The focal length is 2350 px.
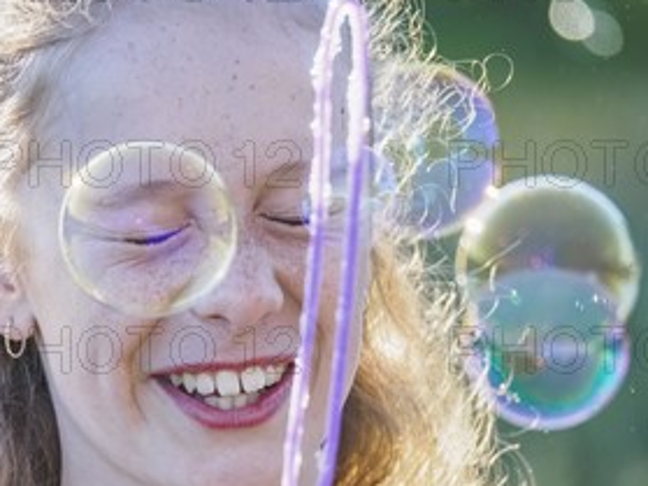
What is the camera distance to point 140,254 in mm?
1705

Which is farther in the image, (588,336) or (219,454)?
(588,336)

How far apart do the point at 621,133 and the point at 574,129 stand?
0.10 metres

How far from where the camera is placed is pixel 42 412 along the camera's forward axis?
1.96 m

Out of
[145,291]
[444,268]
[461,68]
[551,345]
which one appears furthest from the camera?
[461,68]

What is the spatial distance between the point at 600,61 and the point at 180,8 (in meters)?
3.63

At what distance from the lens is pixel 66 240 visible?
68.2 inches

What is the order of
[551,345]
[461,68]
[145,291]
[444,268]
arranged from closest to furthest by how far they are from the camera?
[145,291] → [551,345] → [444,268] → [461,68]

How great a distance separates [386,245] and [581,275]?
1.73 ft

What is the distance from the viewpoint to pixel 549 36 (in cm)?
564

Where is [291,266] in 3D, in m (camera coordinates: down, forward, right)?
(0.02, 1.70, -0.02)

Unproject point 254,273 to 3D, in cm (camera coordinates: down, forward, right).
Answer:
(2, 167, -5)

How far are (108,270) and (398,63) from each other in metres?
0.56

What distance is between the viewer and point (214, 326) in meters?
1.70

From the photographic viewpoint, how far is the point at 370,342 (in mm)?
2085

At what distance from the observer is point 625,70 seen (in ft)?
17.3

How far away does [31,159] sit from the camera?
1.83 meters

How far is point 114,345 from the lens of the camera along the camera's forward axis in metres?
1.72

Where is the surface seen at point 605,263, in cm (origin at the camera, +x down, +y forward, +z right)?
(2, 260, 31)

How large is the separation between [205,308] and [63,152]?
0.19m

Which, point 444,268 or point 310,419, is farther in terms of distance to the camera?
point 444,268

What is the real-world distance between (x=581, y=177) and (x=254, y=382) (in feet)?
10.3

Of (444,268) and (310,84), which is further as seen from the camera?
(444,268)
